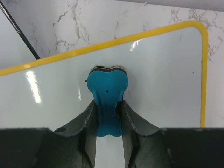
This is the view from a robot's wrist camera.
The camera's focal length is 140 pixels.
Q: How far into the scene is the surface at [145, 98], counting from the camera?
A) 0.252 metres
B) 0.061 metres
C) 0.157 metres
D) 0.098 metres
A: C
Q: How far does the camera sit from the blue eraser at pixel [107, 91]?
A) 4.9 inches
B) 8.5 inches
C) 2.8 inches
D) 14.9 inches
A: A
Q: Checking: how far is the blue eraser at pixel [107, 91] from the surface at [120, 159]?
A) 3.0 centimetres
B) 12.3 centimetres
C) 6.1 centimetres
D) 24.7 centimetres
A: B
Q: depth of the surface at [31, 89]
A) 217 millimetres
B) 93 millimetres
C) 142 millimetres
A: C
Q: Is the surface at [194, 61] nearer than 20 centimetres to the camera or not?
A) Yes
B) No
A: A
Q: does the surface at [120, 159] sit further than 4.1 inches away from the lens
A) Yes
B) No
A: A
